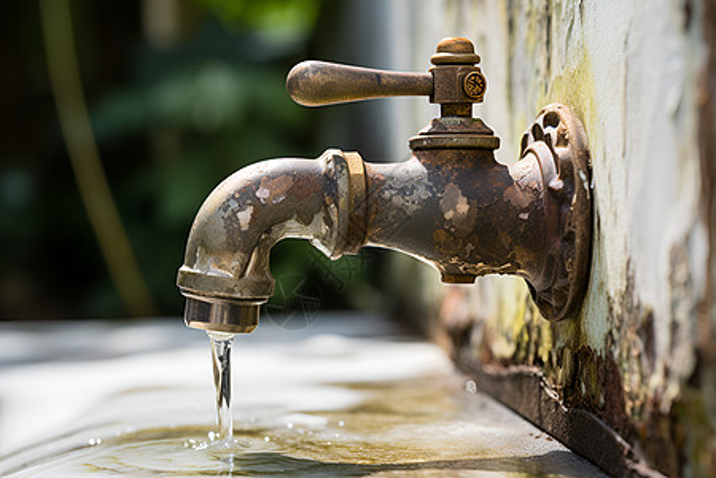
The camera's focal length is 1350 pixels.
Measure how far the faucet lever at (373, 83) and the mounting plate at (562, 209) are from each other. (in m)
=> The distance is about 0.068 m.
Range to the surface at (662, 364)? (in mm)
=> The camera is 336 mm from the surface at (662, 364).
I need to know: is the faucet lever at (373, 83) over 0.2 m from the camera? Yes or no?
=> Yes.
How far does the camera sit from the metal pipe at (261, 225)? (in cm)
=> It's about 39.4 cm away.
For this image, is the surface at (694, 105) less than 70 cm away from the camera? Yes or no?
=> Yes.
